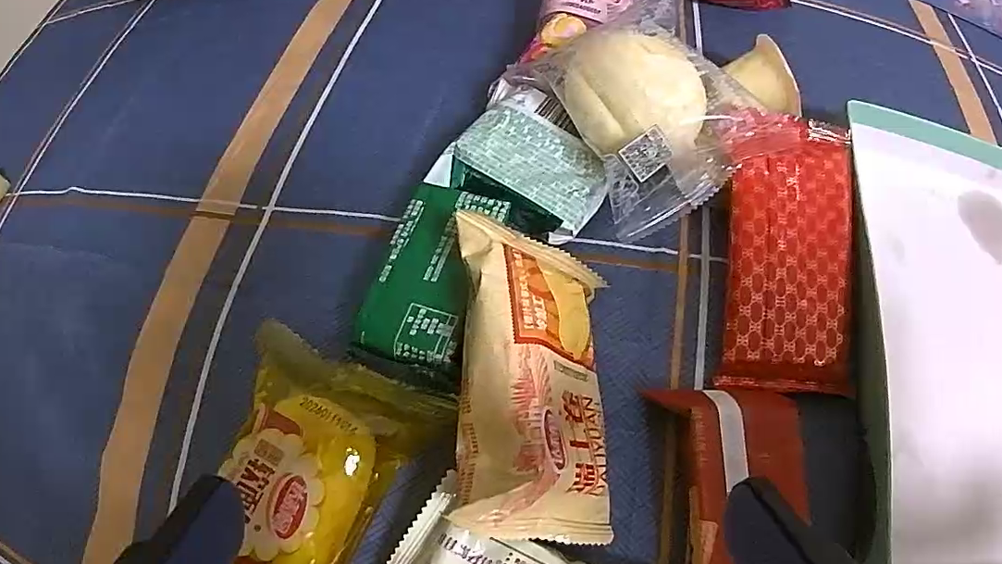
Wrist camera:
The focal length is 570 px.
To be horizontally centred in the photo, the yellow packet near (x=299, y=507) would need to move right.
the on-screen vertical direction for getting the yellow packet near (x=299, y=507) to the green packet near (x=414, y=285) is up
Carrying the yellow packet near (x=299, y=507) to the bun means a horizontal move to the right in the frame.
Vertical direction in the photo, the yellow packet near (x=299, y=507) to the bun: up.
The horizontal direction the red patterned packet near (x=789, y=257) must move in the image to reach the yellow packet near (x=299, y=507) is left.
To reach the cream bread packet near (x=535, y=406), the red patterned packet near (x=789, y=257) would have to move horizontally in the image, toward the left.
